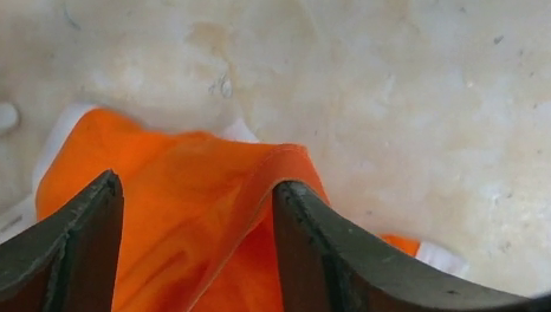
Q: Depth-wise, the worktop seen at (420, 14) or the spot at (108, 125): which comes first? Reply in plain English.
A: The worktop seen at (420, 14) and the spot at (108, 125) differ in depth, and the closer of them is the worktop seen at (420, 14).
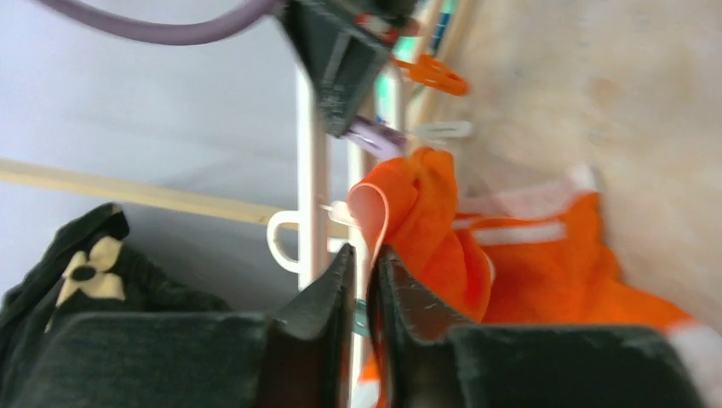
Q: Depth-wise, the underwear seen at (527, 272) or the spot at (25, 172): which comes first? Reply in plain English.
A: The underwear seen at (527, 272) and the spot at (25, 172) differ in depth, and the closer of them is the underwear seen at (527, 272).
